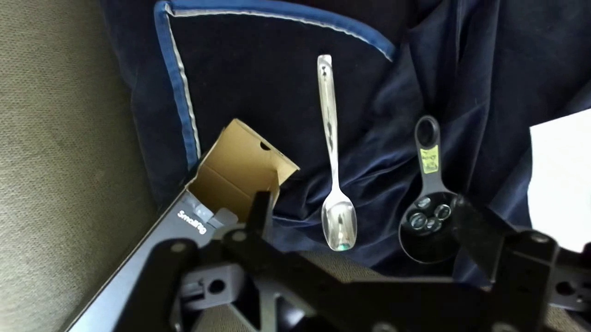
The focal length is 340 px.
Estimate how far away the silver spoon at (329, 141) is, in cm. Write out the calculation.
Actual size ≈ 20.5 cm
Edges: (320, 55), (342, 251)
Size in pixels = √((342 - 320)² + (251 - 55)²) = 197 px
Distance from the camera = focal length × actual size / size in pixels = 340 × 20.5 / 197 = 35.4 cm
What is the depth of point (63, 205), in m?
0.416
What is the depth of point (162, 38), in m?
0.359
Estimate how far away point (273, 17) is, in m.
0.346
